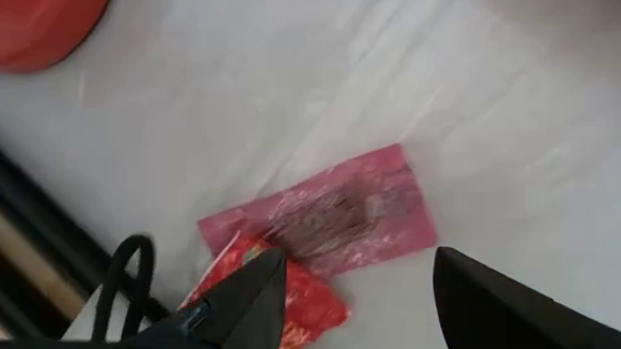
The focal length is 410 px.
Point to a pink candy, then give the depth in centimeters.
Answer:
(326, 212), 19.7 centimeters

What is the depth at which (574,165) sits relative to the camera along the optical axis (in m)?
0.180

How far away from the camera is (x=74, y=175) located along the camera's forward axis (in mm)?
239

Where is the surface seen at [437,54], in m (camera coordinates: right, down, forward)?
(0.059, -0.056, 0.193)

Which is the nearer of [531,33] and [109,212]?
[531,33]

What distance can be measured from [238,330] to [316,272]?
0.140 m

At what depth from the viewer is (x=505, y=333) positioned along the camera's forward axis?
0.223 feet

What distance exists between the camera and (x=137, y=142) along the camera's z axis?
0.229 metres

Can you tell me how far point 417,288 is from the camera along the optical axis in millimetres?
196

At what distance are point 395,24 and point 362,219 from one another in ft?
0.312

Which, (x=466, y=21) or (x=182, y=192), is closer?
(x=466, y=21)

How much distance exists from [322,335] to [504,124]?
0.138m

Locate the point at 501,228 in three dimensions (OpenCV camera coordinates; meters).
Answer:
(0.090, 0.025, 0.188)

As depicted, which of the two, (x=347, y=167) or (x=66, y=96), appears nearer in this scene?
(x=347, y=167)

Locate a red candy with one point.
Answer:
(309, 303)

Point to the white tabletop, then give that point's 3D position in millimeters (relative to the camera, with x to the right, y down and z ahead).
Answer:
(506,107), at (90, -30, 186)

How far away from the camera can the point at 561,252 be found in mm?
182

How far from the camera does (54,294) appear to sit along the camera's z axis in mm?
240

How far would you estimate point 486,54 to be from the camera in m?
0.188

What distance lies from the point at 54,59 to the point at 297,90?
144mm
